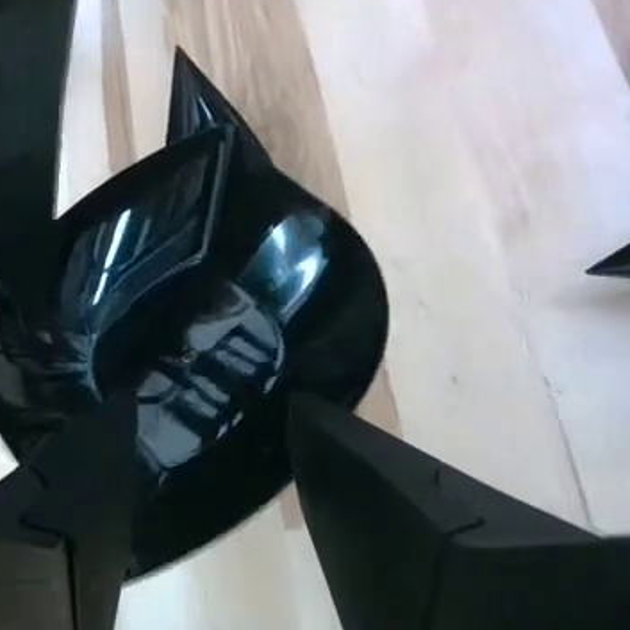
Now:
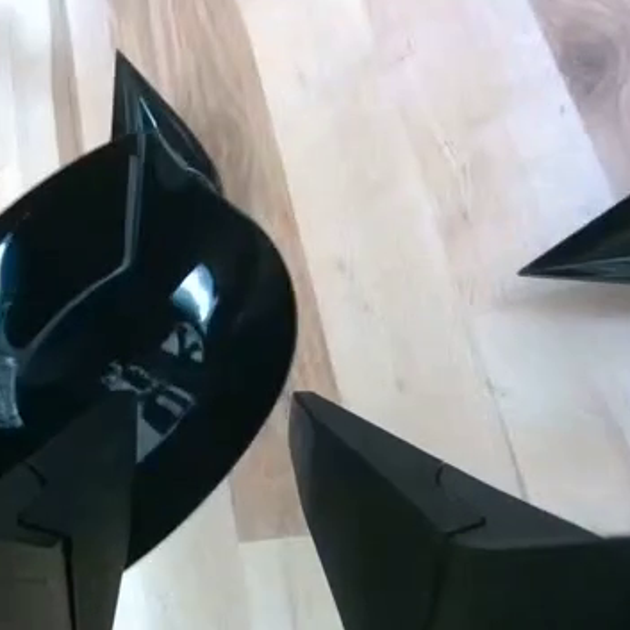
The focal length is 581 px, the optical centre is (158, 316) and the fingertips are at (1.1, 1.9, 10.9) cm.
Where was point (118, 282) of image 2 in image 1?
[193, 269]
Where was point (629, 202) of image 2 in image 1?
out of view
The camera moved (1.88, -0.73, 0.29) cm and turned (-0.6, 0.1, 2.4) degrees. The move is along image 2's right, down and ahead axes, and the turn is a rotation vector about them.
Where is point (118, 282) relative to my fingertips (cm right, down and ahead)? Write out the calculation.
In image 1: (193, 269)
Lens distortion: small
With the camera's turn undone = (193, 269) rotated by (0.6, -0.1, -2.4) degrees = (190, 261)
Parallax in x = 190 − 118 = 72 px
Pixels from centre = 190 − 158 = 32 px
Depth = (focal length × move right − pixels from centre × move ahead) / parallax = (581 × 1.88 − 32 × 0.29) / 72 = (1092.28 − 9.28) / 72 = 1083 / 72 = 15.0 cm
Right of the camera = (x − centre x) × depth / focal length = (118 − 158) × 15.0 / 581 = -1.0 cm
Down from the camera = (y − centre y) × depth / focal length = (282 − 316) × 15.0 / 581 = -0.9 cm
From the fingertips = (right, down, depth) − fingertips = (-1.0, -0.9, 15.0) − (1.1, 1.9, 10.9) = (-2.1, -2.8, 4.1) cm
Between the fingers? no
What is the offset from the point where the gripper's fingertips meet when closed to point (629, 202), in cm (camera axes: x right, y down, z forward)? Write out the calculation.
In image 1: out of view, so can't triangulate
Depth ≈ 14.1 cm
Right of the camera ≈ 11.6 cm
Down from the camera ≈ -2.8 cm
From the fingertips = (right, down, depth) − fingertips = (11.6, -2.8, 14.1) − (1.1, 1.9, 10.9) = (10.5, -4.7, 3.2) cm
Between the fingers? no
